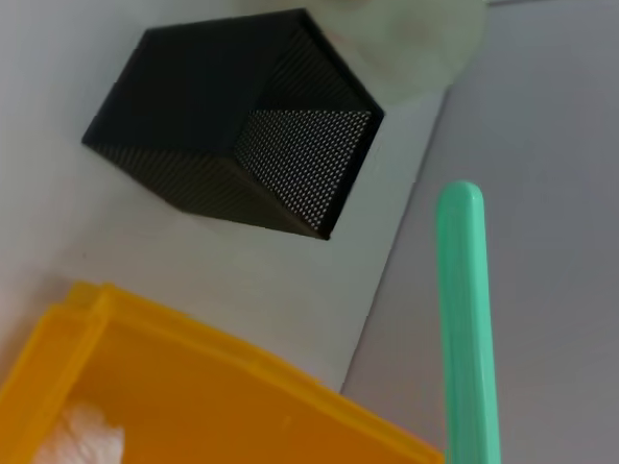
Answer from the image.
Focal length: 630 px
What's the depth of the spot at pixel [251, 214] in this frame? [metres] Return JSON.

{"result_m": 0.294}

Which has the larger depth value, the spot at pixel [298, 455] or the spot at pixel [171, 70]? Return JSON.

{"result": "spot at pixel [298, 455]"}

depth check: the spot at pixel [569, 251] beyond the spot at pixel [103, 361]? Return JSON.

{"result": true}

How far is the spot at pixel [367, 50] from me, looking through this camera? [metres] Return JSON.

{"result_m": 0.431}

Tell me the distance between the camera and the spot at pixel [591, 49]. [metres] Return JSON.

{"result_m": 0.464}

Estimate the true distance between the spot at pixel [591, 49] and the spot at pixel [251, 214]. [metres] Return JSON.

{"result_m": 0.315}

